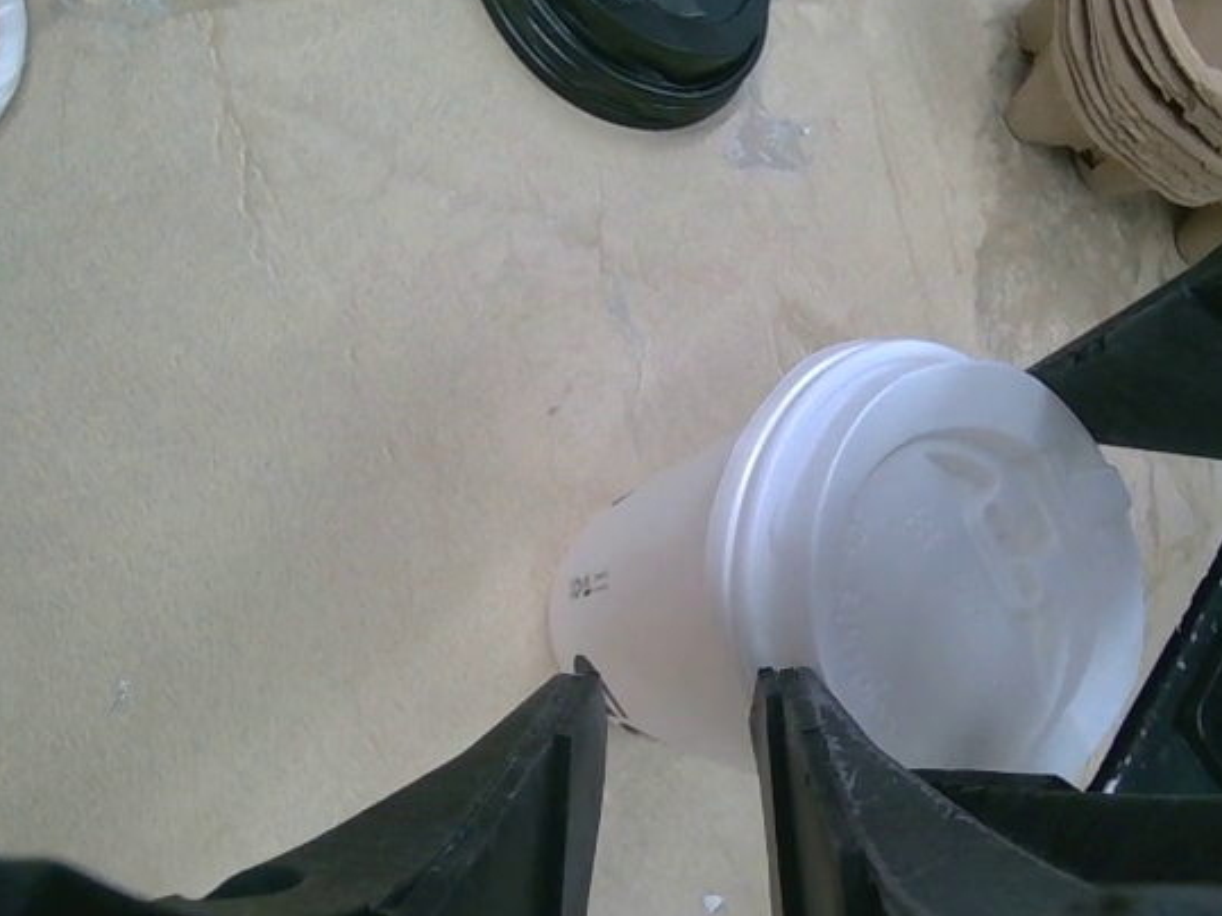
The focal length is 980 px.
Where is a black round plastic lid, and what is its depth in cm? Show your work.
Location: (638, 41)
Edge pixels: (515, 51), (760, 51)
Size in pixels = 760 - 515 = 245 px
Physical size ~ 7.0 cm
Distance = focal length * physical size / size in pixels = 980 * 7.0 / 245 = 28.0 cm
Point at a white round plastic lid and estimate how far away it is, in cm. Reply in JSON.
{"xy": [944, 586], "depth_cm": 16.6}
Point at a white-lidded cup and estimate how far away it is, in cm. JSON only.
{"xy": [885, 545], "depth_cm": 16.0}
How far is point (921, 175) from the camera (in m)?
0.345
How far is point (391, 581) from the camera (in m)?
0.230
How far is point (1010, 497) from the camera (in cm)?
17.4
